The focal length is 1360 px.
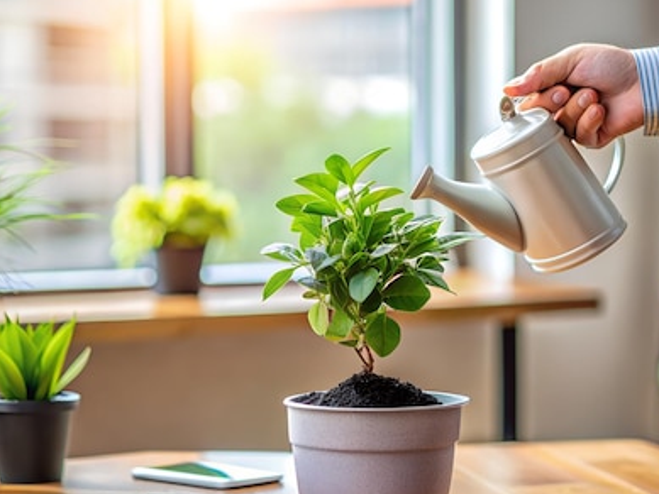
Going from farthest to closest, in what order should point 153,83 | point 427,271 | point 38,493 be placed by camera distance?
point 153,83 → point 38,493 → point 427,271

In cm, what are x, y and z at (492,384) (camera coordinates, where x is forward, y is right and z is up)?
(345, 41, -35)

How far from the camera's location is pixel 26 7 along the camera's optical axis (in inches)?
128

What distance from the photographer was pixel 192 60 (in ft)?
10.7

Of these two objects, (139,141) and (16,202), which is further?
(139,141)

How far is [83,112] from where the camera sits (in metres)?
3.34

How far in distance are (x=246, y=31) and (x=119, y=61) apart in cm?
34

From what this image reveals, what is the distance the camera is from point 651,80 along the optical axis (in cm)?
142

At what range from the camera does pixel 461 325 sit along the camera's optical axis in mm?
3409

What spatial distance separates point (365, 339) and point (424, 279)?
3.0 inches

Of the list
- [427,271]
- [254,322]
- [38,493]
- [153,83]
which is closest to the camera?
[427,271]

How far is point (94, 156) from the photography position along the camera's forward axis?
3.36m

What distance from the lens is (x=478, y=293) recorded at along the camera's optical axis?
2.95 meters

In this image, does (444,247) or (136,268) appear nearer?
(444,247)

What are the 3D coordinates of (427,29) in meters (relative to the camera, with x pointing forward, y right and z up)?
(3.61, 0.26, 0.58)

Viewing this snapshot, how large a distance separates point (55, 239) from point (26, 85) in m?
0.38

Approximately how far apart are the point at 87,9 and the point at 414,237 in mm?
2266

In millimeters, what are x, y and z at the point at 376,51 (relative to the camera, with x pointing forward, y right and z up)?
(3619, 126, 521)

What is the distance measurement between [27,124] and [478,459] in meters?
1.94

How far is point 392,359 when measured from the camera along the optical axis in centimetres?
336

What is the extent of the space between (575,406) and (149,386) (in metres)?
1.13

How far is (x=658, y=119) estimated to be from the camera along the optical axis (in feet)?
4.68

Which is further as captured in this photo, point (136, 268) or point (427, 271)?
point (136, 268)
